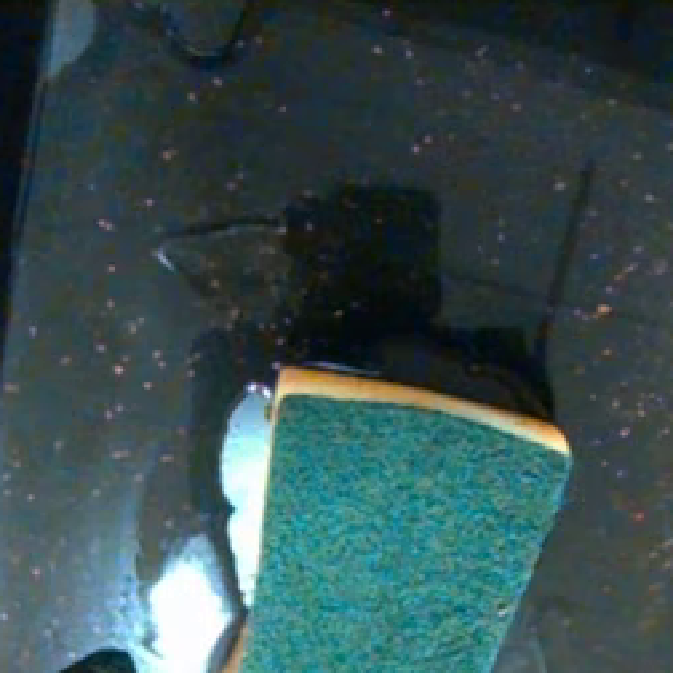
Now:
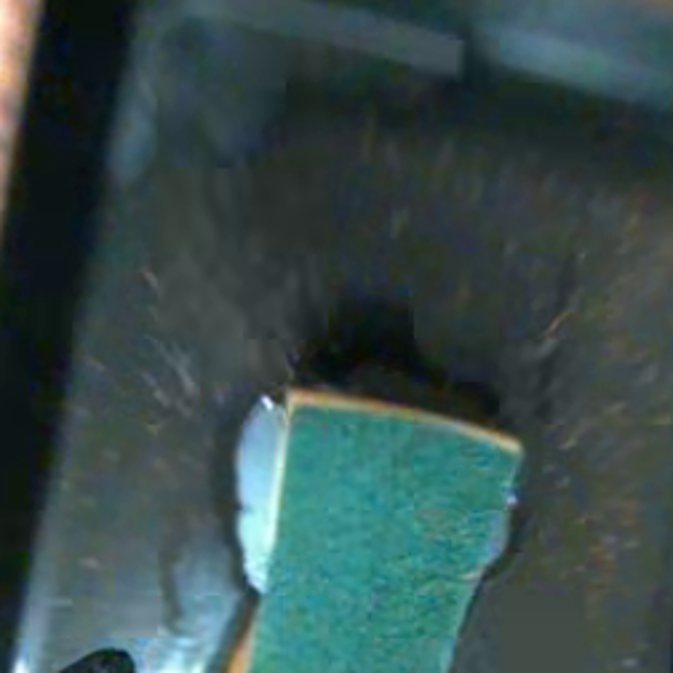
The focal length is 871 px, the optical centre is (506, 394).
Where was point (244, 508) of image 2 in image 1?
[232, 507]
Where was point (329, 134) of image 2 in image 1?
[330, 26]
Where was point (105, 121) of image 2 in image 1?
[27, 1]
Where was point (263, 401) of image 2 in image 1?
[246, 381]
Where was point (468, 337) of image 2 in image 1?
[505, 296]
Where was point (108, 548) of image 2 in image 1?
[56, 554]
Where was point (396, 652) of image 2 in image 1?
out of view
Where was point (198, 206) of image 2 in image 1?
[158, 120]
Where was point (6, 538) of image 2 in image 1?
out of view
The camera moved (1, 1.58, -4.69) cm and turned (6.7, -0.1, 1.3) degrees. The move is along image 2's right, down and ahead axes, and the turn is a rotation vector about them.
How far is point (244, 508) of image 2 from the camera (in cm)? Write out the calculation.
Match in image 1: (232, 507)
Lens distortion: small
With the camera's turn undone = (232, 507) rotated by (-6.7, 0.1, -1.3) degrees = (231, 619)
Disparity in y = 619 - 508 = 111 px
Pixels from centre = 619 - 394 = 225 px
Depth = (focal length * move down - pixels from centre * move ahead) / disparity = (871 * 1.58 - 225 * (-4.69)) / 111 = (1376.18 - (-1055.25)) / 111 = 2431.43 / 111 = 21.9 cm
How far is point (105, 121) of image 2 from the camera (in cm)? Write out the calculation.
Match in image 1: (27, 1)
Lens distortion: small
With the camera's turn undone = (27, 1) rotated by (-6.7, 0.1, -1.3) degrees = (42, 128)
Disparity in x = 42 - 105 = -63 px
Pixels from centre = 42 - 506 = -464 px
Depth = (focal length * move right - pixels from centre * move ahead) / disparity = (871 * 1 - (-464) * (-4.69)) / (-63) = (871 - 2176.16) / (-63) = -1305.16 / (-63) = 20.7 cm
